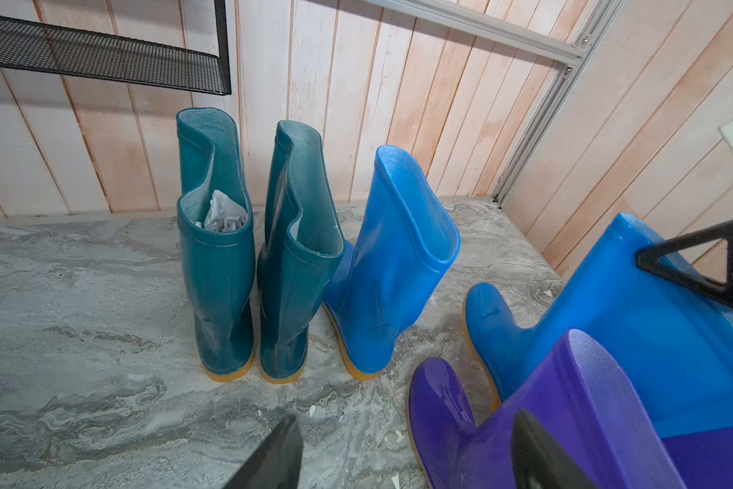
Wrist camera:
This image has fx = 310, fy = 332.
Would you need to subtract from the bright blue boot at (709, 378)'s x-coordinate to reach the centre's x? yes
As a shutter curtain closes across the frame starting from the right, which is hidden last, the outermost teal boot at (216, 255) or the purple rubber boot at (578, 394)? the outermost teal boot
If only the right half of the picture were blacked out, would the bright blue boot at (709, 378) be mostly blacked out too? yes
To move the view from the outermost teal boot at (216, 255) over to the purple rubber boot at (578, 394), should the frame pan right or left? right
